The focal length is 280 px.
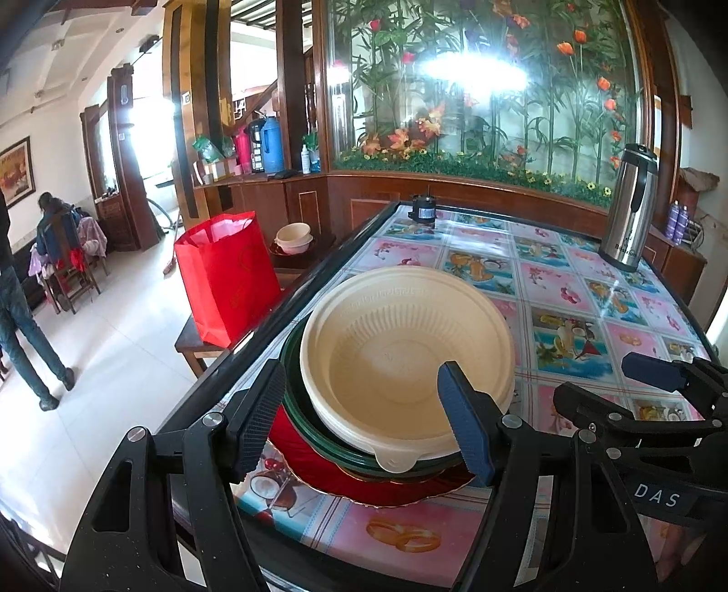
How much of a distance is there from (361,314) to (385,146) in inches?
52.86

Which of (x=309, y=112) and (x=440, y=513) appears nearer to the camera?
(x=440, y=513)

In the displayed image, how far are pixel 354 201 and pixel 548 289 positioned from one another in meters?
1.253

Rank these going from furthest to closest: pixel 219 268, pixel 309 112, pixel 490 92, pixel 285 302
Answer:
pixel 309 112
pixel 490 92
pixel 219 268
pixel 285 302

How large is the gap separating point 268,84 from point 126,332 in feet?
6.530

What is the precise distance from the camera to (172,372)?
1.164 metres

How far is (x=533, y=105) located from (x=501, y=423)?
5.005 ft

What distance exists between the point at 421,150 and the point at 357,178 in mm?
368

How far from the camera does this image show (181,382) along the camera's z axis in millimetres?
1110

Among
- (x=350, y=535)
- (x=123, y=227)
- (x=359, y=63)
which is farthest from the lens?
(x=123, y=227)

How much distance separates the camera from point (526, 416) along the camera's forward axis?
21.6cm

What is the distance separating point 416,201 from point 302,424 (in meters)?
0.587

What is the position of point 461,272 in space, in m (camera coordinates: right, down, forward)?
(0.166, -0.042, 0.442)

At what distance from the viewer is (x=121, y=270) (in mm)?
2276

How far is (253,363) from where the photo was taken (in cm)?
29.3

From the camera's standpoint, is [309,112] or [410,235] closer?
[410,235]

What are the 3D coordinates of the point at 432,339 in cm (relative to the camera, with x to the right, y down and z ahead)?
(5.8, 3.4, 22.2)

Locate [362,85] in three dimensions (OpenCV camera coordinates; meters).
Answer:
(0.012, -1.112, 1.163)

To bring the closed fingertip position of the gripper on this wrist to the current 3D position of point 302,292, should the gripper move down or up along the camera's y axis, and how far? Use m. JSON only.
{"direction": "up", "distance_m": 0.044}

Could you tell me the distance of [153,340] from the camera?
1370mm

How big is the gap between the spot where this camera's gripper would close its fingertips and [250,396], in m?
0.058

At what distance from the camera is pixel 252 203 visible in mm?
1510

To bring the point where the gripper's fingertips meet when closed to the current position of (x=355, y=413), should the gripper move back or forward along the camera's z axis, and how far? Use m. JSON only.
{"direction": "forward", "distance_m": 0.042}

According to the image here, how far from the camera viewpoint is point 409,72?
105.4cm

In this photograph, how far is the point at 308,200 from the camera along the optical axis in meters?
1.484

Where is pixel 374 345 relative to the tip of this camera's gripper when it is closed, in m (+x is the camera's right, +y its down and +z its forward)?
(0.011, 0.003, 0.093)

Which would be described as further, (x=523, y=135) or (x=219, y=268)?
(x=523, y=135)
